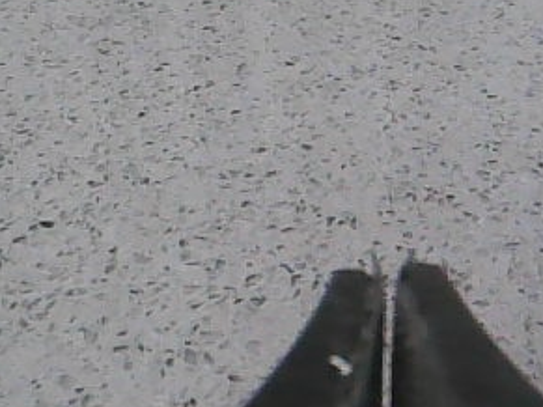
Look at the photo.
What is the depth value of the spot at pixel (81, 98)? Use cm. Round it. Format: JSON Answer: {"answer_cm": 25}
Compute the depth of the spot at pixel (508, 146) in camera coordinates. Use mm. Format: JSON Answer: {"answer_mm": 218}
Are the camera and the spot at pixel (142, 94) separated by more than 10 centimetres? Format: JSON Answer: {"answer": true}
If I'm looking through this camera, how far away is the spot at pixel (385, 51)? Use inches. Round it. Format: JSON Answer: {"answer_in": 10}
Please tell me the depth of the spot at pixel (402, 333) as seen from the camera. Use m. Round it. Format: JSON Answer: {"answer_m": 0.11}
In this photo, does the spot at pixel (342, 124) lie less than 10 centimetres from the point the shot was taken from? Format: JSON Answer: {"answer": false}
